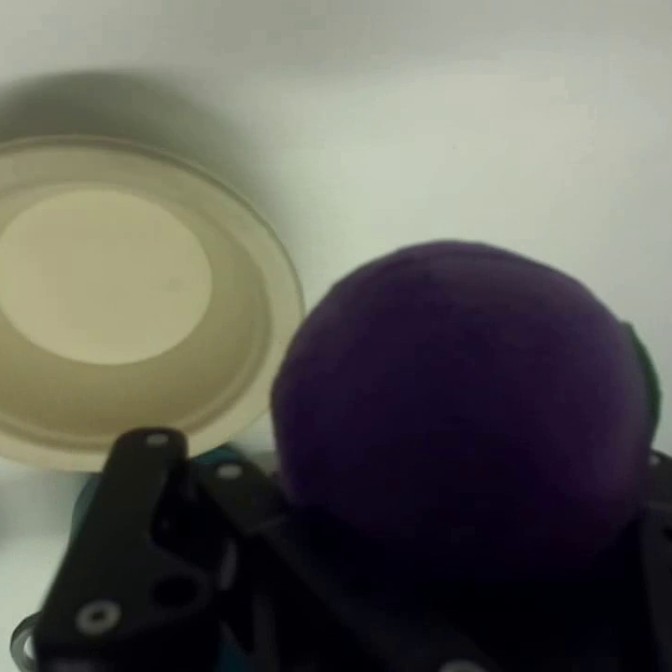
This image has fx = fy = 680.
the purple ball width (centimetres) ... 5
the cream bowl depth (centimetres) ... 29
